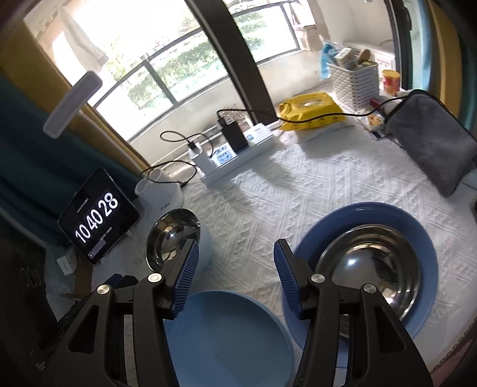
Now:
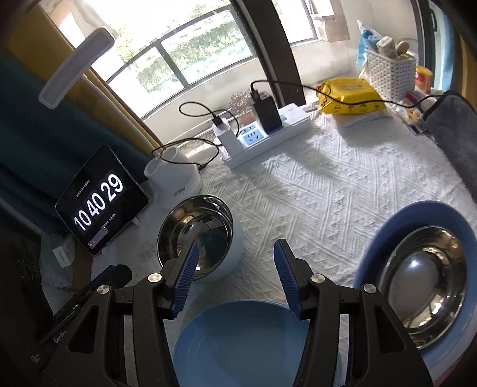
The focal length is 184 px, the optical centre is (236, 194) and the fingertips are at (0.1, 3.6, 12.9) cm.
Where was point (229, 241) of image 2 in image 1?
[198, 246]
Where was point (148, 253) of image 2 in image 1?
[140, 259]
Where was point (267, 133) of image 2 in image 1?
[236, 152]
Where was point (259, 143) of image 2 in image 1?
[229, 162]
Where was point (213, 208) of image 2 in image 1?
[185, 219]
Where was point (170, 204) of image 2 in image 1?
[156, 217]
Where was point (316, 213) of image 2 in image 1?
[274, 220]
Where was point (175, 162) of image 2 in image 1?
[160, 182]
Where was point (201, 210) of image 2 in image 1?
[177, 221]
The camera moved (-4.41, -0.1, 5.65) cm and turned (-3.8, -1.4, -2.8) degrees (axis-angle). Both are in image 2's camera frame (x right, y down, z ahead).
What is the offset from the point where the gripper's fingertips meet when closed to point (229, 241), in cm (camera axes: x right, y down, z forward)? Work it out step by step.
Same point in image 1: (198, 246)
Lens distortion: small
Without the rotation = (198, 246) rotated by (3.8, 1.4, 2.8) degrees = (201, 231)
Shift in x = 201 − 229 = -28 px
Pixels from centre = 201 − 236 = -35 px
Depth = (focal length × move right − pixels from centre × move ahead) ÷ shift = (184 × (-4.41) − (-35) × 5.65) ÷ (-28) = (-811.44 − (-197.75)) ÷ (-28) = -613.69 ÷ (-28) = 21.9 cm
Right of the camera ≈ -0.8 cm
Down from the camera ≈ 5.8 cm
Offset = (right, down, depth) − fingertips = (-0.8, 5.8, 21.9) − (0.1, 3.6, 12.9) = (-0.9, 2.2, 9.0) cm
Between the fingers? no
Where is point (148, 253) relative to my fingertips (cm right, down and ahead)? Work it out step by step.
Same point in image 1: (140, 259)
Lens distortion: too large to triangulate
Depth ≈ 32.0 cm
Right of the camera ≈ -17.1 cm
Down from the camera ≈ 11.6 cm
Offset = (right, down, depth) − fingertips = (-17.1, 11.6, 32.0) − (0.1, 3.6, 12.9) = (-17.2, 8.0, 19.1) cm
Between the fingers? no
